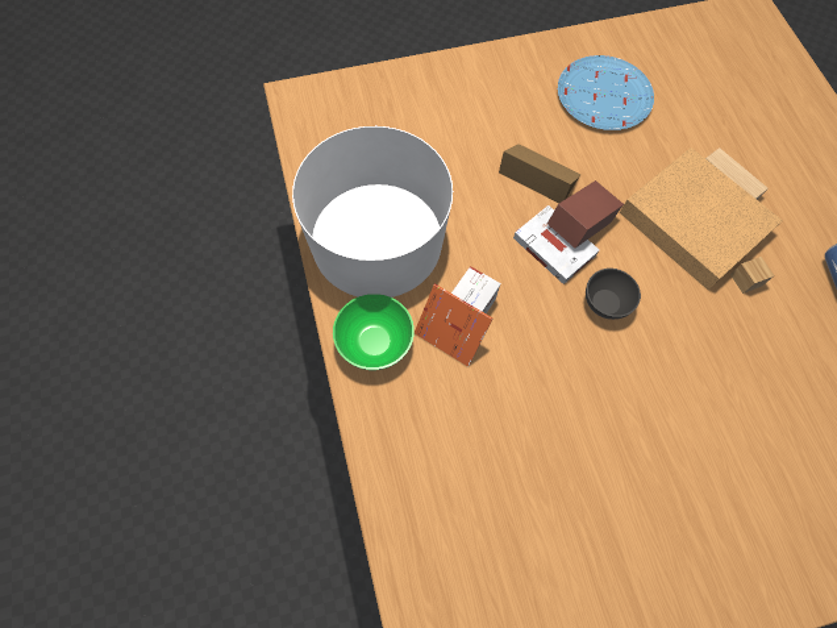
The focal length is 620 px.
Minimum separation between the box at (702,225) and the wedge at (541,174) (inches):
4
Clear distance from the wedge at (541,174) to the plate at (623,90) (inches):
4
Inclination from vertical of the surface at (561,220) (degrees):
16
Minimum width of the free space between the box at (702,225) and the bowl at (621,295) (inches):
4
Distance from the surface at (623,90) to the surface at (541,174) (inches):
12
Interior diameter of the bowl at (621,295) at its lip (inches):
3
